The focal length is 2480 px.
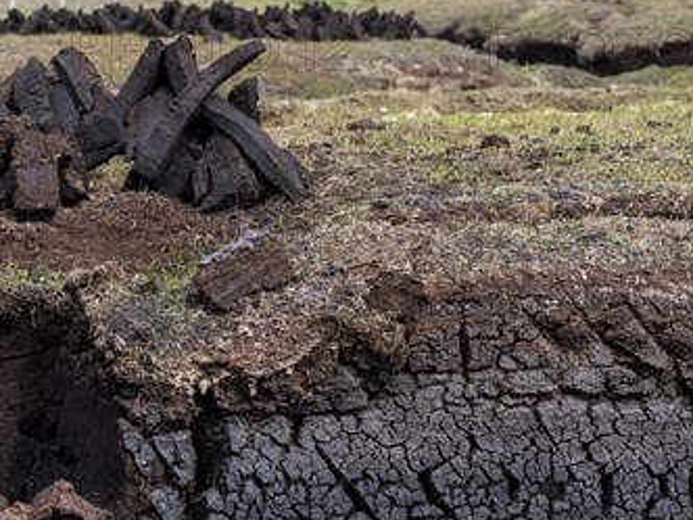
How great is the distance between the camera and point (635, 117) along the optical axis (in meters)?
17.6

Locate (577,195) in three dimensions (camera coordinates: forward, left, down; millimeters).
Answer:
(13747, -1273, -357)

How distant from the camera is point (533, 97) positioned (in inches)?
924

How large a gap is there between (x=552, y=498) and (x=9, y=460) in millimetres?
3099

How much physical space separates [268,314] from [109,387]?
0.85m

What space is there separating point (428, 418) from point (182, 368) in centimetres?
121

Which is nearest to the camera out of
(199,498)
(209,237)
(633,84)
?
(199,498)

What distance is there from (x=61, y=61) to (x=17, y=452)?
433 cm

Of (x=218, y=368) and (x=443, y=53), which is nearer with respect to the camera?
(x=218, y=368)

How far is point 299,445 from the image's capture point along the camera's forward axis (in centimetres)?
1181

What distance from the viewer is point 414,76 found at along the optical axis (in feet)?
93.4

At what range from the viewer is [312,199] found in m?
14.5

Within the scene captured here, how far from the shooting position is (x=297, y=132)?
17.4 m

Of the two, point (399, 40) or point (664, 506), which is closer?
point (664, 506)

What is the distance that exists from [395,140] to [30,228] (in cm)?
300

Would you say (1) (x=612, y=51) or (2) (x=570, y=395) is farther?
(1) (x=612, y=51)

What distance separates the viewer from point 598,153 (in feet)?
50.0

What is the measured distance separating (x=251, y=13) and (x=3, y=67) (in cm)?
468

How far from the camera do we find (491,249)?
501 inches

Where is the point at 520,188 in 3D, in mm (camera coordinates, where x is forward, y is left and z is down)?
(13974, -978, -398)

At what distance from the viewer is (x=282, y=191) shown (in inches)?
571

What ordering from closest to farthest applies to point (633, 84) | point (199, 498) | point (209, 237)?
point (199, 498) → point (209, 237) → point (633, 84)

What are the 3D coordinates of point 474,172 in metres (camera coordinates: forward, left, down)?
(14.77, -0.76, -0.52)
